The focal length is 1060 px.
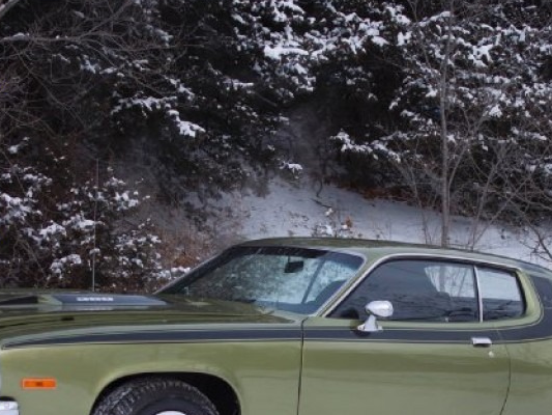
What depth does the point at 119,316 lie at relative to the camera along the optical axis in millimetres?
5388

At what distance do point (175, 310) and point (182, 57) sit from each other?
13861mm

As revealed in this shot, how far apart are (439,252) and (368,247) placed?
0.50 meters

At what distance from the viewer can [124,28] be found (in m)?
17.1

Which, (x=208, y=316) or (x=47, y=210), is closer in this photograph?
(x=208, y=316)

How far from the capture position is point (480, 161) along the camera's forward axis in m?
20.4

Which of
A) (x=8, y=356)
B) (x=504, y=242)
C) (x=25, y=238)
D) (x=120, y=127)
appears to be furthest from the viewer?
(x=504, y=242)

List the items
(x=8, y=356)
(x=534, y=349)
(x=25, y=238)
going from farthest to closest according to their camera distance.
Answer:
(x=25, y=238) > (x=534, y=349) > (x=8, y=356)

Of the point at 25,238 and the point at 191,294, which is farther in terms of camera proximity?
the point at 25,238

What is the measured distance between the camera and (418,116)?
66.3 ft

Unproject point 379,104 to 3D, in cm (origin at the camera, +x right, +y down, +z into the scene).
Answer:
(215, -213, 2207)

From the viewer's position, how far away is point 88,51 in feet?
57.0

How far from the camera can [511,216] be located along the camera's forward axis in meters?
20.7

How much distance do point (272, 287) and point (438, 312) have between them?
3.26 feet

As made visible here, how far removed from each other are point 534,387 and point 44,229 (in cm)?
1008

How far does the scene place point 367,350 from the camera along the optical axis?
5754 millimetres

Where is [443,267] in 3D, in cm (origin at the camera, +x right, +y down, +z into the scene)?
(102, 36, 643)

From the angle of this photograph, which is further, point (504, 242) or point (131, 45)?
point (504, 242)

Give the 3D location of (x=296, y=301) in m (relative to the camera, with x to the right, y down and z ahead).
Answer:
(0.12, 0.53, 5.93)

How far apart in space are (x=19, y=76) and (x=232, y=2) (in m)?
4.91

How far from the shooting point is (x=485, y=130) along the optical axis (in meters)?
18.8

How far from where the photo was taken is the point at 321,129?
78.6 ft

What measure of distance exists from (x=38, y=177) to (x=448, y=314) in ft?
33.7
